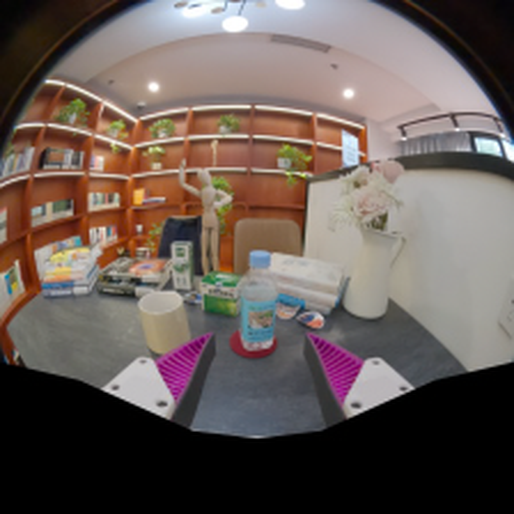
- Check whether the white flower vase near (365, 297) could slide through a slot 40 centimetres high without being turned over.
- Yes
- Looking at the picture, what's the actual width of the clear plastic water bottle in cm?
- About 5.2 centimetres
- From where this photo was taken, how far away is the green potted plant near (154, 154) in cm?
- About 208.2 centimetres
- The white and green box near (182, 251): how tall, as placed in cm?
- About 13.0 centimetres
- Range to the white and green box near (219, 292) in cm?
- About 42.1 centimetres
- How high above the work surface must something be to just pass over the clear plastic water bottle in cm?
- About 16.5 centimetres
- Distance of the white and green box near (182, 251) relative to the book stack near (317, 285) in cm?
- About 35.5 centimetres
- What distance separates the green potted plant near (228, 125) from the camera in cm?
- About 202.1 centimetres
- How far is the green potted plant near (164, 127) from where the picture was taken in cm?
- About 189.7 centimetres
